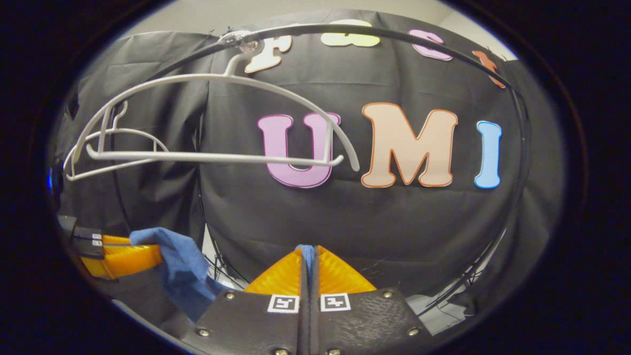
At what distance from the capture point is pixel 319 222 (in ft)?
1.991

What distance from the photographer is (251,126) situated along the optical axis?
61.9 cm

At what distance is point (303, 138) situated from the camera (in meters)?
0.607

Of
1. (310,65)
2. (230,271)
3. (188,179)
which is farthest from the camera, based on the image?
(230,271)

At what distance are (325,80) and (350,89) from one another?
0.099 m

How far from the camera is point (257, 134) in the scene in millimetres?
622

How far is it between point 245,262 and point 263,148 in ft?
2.229

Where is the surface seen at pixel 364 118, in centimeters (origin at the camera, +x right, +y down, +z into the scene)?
(15.9, -21.3, 50.4)

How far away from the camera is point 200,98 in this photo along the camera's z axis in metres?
0.580

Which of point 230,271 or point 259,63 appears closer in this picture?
point 259,63

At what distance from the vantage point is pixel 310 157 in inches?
24.45

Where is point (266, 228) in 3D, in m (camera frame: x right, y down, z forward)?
(-0.201, 0.240, 0.664)

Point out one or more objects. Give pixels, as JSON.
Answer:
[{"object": "empty white plastic hanger", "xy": [206, 120]}, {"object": "blue garment", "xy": [182, 265]}, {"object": "thin dark rail", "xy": [393, 35]}]

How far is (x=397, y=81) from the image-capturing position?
17.69 inches

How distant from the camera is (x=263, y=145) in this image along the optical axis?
0.626 metres

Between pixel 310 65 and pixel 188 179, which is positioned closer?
pixel 310 65

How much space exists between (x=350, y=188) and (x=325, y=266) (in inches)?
18.50

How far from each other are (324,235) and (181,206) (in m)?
0.634
